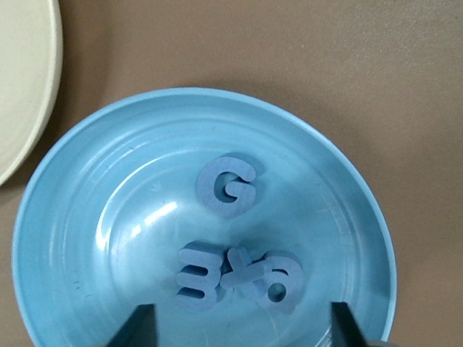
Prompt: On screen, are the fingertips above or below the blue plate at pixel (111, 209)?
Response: below

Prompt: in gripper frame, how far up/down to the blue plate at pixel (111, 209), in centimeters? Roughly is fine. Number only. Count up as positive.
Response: 4

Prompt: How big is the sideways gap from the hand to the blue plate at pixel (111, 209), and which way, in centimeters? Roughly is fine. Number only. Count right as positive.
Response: -7

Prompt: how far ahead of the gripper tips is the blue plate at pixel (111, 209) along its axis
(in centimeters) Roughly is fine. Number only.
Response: 4

